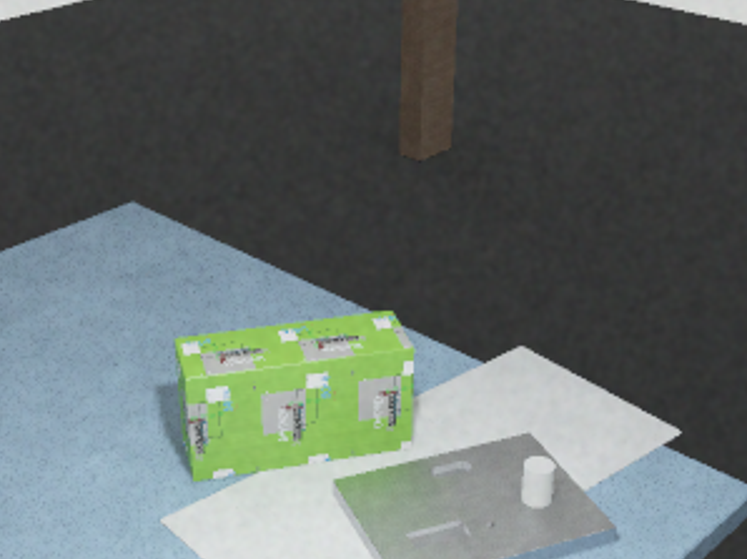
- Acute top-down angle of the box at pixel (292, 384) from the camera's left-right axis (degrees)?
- 16 degrees
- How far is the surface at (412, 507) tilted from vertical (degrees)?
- 90 degrees
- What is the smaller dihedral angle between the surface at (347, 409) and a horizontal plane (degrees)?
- 90 degrees
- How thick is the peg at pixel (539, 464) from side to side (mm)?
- 25 mm
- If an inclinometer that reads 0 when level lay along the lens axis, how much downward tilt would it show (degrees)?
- 28 degrees
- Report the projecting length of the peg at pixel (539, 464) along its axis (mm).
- 35 mm
